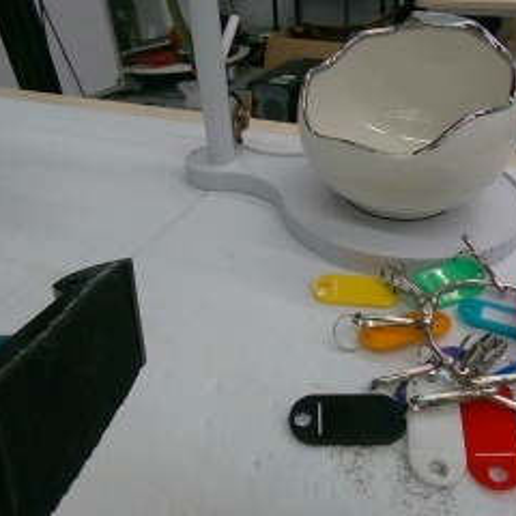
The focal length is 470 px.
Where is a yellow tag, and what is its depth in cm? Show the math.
Location: (338, 289)
Edge pixels: (312, 291), (392, 291)
Size in pixels = 392 - 312 = 80 px
Physical size ≈ 4.3 cm
Distance from the camera = focal length · physical size / size in pixels = 470 · 4.3 / 80 = 25.3 cm
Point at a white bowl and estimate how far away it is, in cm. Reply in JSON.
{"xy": [411, 102], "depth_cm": 32.4}
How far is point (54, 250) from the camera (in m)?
0.295
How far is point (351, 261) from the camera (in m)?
0.273
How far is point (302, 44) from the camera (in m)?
2.541
